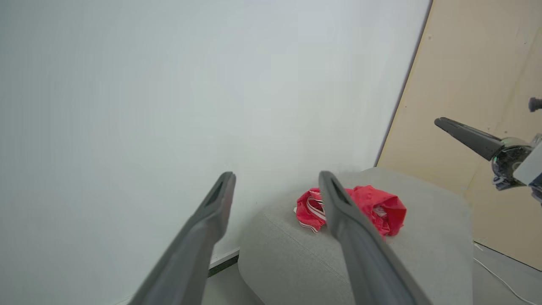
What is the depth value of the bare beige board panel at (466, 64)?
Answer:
The depth of the bare beige board panel at (466, 64) is 1167 mm.
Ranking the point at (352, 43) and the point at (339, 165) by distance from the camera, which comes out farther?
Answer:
Between the point at (352, 43) and the point at (339, 165), the greater distance from the camera belongs to the point at (339, 165).
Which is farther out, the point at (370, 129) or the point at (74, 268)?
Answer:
Of the point at (370, 129) and the point at (74, 268), the one with the larger depth is the point at (370, 129).
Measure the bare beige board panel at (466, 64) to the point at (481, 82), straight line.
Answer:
The point at (481, 82) lies at a distance from the bare beige board panel at (466, 64) of about 141 mm.
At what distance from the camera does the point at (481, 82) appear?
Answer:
In this image, the depth of the point at (481, 82) is roughly 1138 mm.
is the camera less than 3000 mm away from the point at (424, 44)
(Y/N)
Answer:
Y
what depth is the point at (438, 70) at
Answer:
The distance from the camera to the point at (438, 70) is 1274 mm.
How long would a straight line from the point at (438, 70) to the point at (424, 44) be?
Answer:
The distance separating the point at (438, 70) and the point at (424, 44) is roughly 191 mm.
